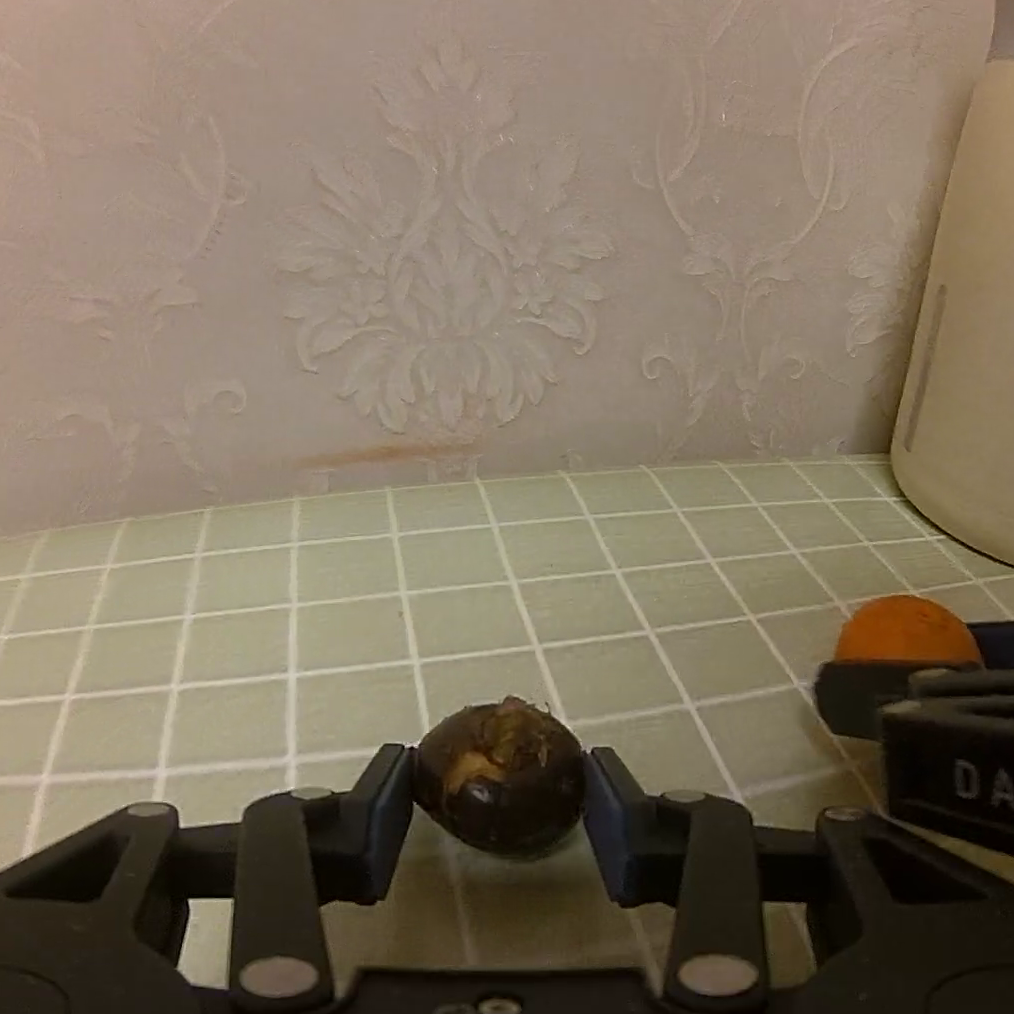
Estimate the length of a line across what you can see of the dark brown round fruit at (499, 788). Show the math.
True span ≈ 3.2 cm
Opposite edges: (499, 701), (499, 857)
Apparent span = 857 - 701 = 156 px
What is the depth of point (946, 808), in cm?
10.6
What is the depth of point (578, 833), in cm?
17.6
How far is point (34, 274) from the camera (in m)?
0.24
